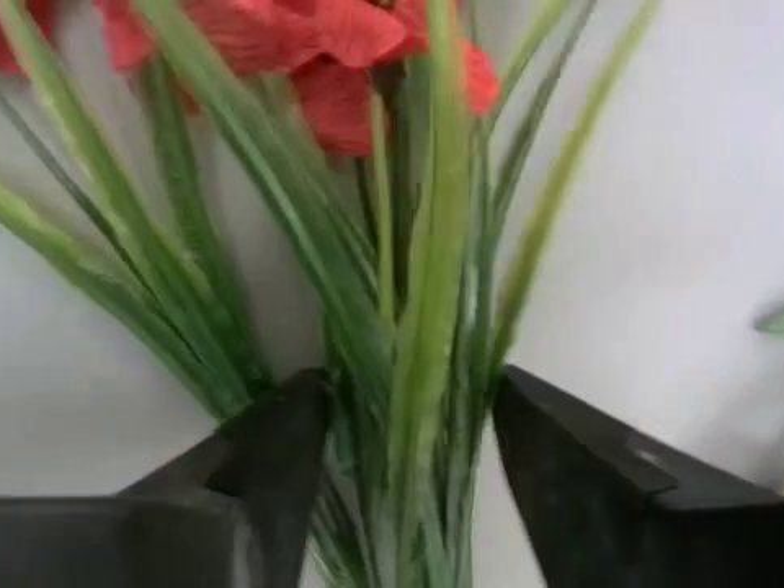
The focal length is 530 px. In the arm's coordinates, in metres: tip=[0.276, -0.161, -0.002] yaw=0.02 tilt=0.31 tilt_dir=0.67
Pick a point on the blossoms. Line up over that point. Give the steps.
Blossoms: at (320, 67)
Spot straight below the gripper: (405, 391)
Offset right in the picture ≈ -0.018 m
Offset up in the picture ≈ 0.061 m
Picture right, in the arm's axes = (cos(yaw), sin(yaw)) = (cos(0.02), sin(0.02)) = (1.000, 0.020)
Picture up, in the arm's axes = (-sin(yaw), cos(yaw)) = (-0.020, 1.000)
Move = offset right · picture right + offset up · picture up = -0.018 · (1.000, 0.020) + 0.061 · (-0.020, 1.000) = (-0.019, 0.061) m
New position = tip + move = (0.276, -0.161) + (-0.019, 0.061) = (0.257, -0.100) m
Length of the move = √((-0.019)² + 0.061²) = 0.064 m
Lined up before the move (within 0.02 m)? 0.064 ≥ 0.02, so no
